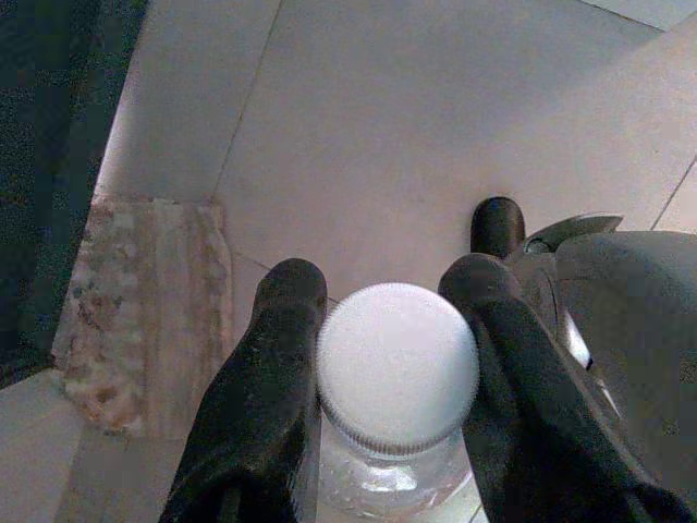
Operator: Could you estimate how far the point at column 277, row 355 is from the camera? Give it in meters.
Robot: I'd say 0.068 meters.
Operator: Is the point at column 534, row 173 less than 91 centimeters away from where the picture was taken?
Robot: Yes
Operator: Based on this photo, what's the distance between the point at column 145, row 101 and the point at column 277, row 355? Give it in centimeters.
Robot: Around 69.0 centimeters, point to point.
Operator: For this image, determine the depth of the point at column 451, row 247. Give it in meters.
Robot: Around 0.614 meters.
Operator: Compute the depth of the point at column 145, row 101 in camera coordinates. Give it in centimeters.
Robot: Roughly 64.4 centimeters from the viewpoint.
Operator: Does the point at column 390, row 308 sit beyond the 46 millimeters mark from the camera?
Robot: Yes
